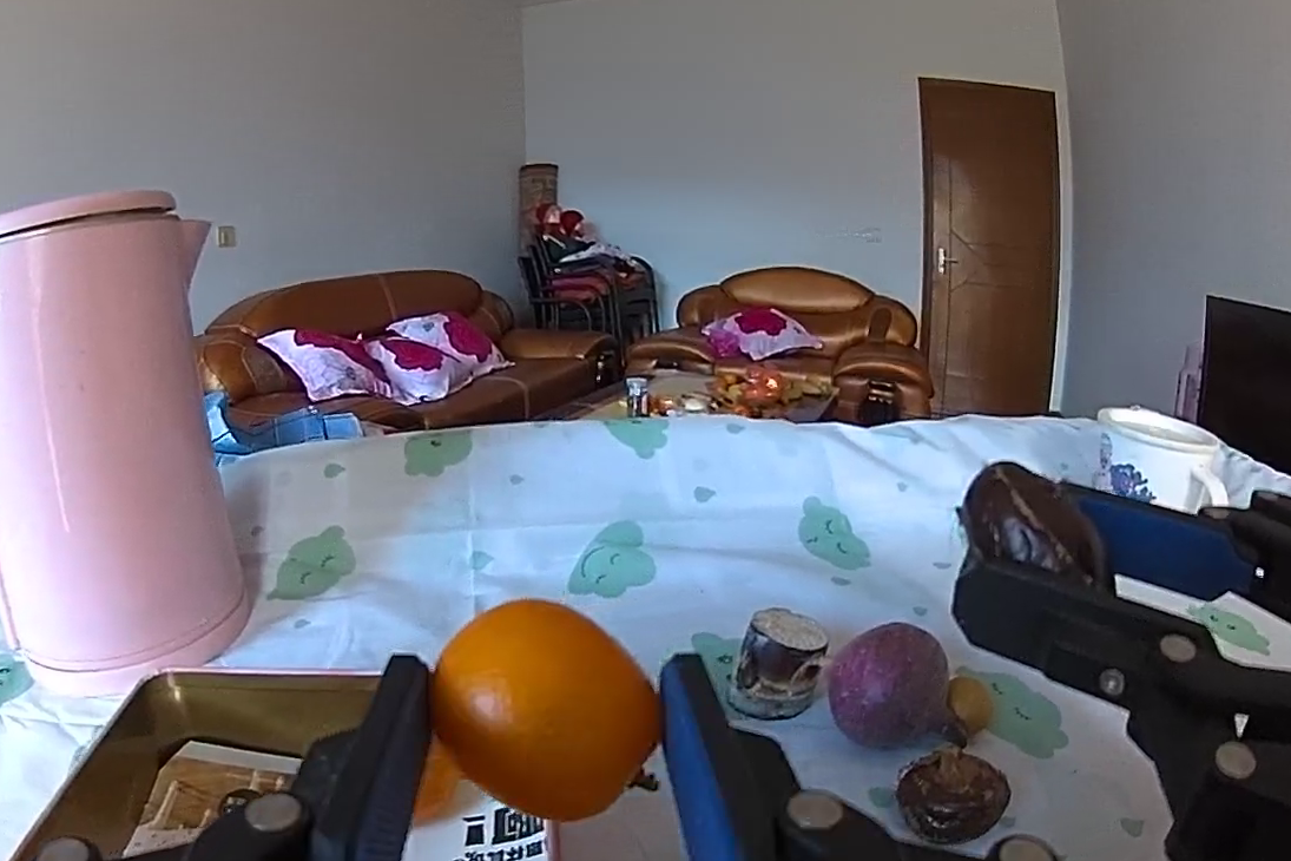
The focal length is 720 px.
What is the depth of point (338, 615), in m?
0.362
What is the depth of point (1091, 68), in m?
2.531
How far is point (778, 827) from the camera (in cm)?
7.5
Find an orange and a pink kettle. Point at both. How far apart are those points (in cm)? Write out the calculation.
Orange: at (541, 704), depth ≈ 10.6 cm
Pink kettle: at (103, 550), depth ≈ 28.5 cm
Gap across the image ≈ 20.1 cm
Depth gap = 28.5 - 10.6 = 17.9 cm
Total distance = √(gap across the image² + depth gap²) = √(20.1² + 17.9²) = 26.9 cm
